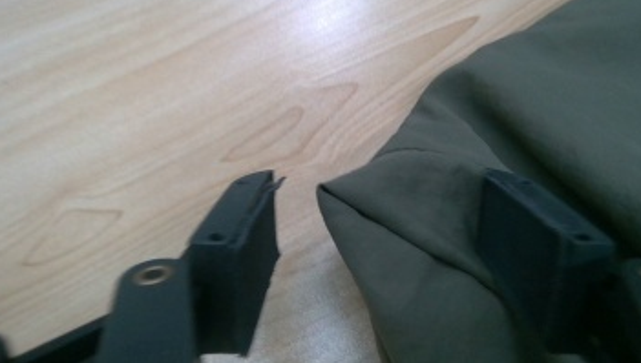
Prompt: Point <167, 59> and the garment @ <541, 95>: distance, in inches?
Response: 6.0

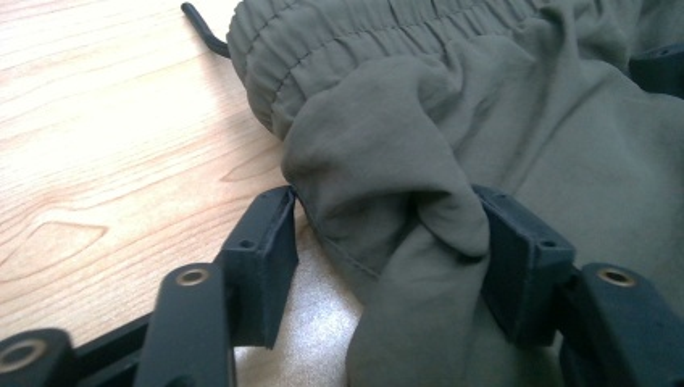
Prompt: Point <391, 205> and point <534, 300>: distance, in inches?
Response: 1.4

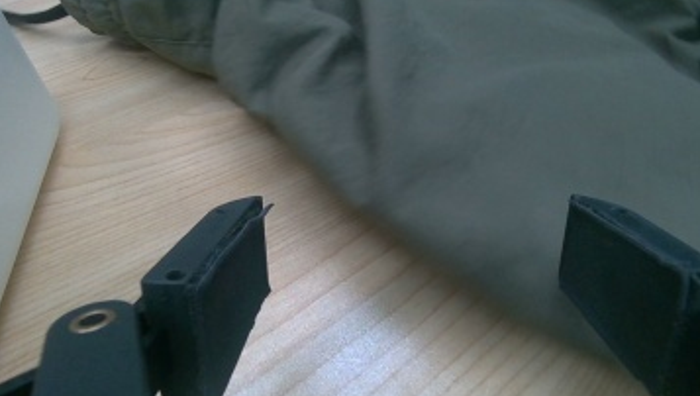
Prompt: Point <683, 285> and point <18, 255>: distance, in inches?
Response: 7.7

